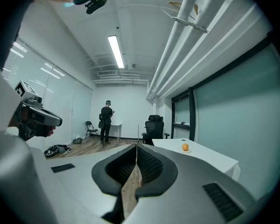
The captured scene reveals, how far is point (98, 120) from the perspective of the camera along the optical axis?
3.159 metres

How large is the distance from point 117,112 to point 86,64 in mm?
2687

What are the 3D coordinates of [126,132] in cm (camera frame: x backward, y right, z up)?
(-325.9, -63.7, -96.6)

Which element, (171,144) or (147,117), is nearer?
(171,144)

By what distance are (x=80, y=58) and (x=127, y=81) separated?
2290 millimetres

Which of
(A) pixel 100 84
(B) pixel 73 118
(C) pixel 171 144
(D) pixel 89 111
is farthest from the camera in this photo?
(A) pixel 100 84

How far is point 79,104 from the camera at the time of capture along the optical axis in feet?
7.537

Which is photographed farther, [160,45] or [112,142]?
[112,142]

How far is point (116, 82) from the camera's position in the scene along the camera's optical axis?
10.053ft

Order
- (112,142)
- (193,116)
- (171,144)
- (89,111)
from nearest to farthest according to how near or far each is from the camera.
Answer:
(171,144)
(193,116)
(112,142)
(89,111)

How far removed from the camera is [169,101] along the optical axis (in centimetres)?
230.4

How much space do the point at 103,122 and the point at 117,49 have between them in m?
2.353

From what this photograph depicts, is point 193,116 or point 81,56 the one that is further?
point 81,56

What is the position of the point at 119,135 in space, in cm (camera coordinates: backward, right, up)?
(-322.7, -99.7, -113.4)

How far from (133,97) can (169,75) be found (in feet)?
7.437

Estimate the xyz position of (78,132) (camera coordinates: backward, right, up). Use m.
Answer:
(-2.212, -2.457, -0.853)

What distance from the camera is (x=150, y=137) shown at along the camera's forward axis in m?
1.860

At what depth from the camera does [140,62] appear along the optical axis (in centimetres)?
255.5

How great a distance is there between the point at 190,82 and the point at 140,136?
2.866m

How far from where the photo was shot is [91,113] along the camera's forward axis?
312.6 cm

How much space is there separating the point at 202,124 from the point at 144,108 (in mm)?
2502

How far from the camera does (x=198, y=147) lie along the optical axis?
2.191ft

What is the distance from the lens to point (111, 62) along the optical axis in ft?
8.245
